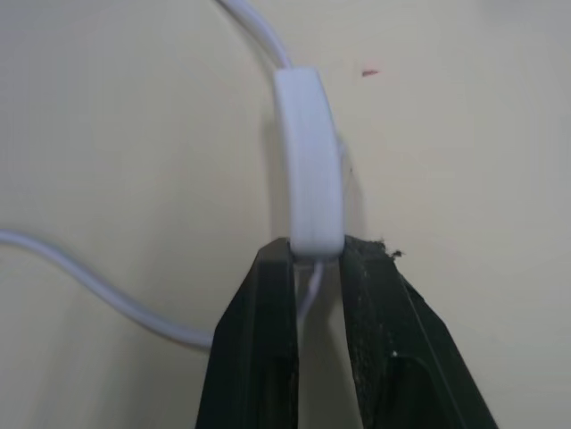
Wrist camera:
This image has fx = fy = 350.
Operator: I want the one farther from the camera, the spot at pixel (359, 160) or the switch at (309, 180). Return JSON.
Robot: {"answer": "spot at pixel (359, 160)"}
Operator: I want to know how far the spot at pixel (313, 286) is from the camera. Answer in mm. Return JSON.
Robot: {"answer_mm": 102}
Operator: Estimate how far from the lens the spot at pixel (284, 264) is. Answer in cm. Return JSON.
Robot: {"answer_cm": 7.5}
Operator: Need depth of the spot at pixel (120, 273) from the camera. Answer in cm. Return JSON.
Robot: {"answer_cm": 11.2}
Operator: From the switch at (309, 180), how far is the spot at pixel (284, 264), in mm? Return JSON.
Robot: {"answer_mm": 25}
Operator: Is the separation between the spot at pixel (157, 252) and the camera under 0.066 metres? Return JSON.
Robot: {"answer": false}
